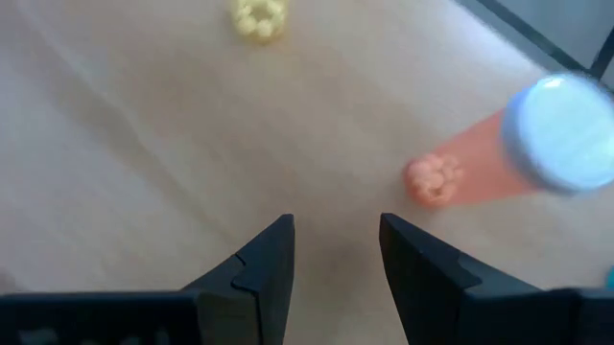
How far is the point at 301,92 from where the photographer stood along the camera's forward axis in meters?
0.125

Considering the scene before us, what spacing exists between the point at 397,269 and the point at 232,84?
0.089 metres

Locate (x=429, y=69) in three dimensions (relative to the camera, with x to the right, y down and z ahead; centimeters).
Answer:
(5.1, -4.5, 13.6)

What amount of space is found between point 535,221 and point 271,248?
11.6cm

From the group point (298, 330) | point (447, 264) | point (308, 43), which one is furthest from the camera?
point (308, 43)

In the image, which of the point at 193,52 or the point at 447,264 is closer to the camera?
the point at 447,264

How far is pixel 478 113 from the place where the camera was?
13.5 cm

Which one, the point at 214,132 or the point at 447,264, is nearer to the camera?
the point at 447,264

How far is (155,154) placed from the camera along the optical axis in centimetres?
11.1

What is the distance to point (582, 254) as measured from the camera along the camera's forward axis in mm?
130

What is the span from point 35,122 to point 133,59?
3.9 cm

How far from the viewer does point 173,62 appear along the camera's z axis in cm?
11.9

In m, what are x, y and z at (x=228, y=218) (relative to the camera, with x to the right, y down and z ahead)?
(-0.030, 0.016, 0.111)

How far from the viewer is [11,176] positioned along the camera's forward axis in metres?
0.102

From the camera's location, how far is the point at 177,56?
11.9 centimetres

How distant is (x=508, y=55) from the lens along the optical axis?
145mm

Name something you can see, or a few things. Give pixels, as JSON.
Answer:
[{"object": "orange bottle", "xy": [480, 163]}]

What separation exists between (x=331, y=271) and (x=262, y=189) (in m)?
0.039
